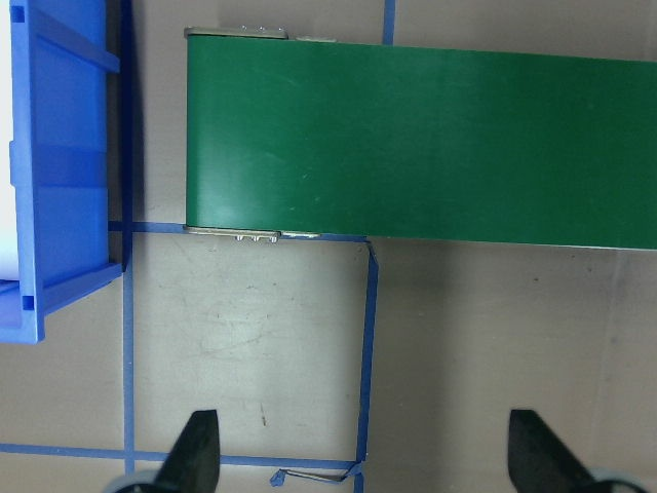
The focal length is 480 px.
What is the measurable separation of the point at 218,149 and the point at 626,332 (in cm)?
42.8

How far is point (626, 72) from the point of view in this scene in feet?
1.223

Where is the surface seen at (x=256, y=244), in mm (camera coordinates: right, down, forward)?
(-73, -3, 460)

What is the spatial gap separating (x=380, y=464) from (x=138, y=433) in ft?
0.822

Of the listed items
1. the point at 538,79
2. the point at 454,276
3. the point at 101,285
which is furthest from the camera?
the point at 454,276

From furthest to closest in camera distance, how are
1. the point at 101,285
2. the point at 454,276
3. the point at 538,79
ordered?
the point at 454,276, the point at 101,285, the point at 538,79

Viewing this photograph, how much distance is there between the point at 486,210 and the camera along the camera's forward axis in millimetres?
384

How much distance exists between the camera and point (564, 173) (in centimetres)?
38.2

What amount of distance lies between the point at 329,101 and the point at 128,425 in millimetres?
377

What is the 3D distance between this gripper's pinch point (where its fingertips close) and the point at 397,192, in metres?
0.249

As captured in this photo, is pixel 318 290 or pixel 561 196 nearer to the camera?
pixel 561 196

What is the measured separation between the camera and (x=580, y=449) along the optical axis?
49.0 cm

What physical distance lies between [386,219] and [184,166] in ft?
0.662

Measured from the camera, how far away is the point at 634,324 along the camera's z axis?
0.472 metres

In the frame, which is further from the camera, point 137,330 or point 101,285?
point 137,330

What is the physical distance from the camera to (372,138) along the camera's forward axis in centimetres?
37.9

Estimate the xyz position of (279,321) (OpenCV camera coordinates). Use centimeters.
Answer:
(-5.1, 7.3, 47.1)

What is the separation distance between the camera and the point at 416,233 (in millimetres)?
386

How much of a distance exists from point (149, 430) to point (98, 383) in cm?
7.1

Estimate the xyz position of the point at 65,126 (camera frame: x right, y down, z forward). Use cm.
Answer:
(-20.6, -9.4, 36.8)

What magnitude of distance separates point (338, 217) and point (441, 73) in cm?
13.8

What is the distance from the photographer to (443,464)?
49.2cm

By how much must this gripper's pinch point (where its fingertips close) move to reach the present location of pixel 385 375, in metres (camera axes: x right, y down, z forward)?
(0.042, 0.070, 0.318)

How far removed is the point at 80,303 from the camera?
1.534 feet

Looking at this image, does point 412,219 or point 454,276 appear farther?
point 454,276

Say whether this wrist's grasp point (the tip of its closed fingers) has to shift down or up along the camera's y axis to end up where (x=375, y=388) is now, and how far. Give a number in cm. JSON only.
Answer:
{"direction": "down", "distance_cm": 8.4}

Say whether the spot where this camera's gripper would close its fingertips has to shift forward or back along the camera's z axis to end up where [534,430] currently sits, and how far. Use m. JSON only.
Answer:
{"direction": "back", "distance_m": 0.031}
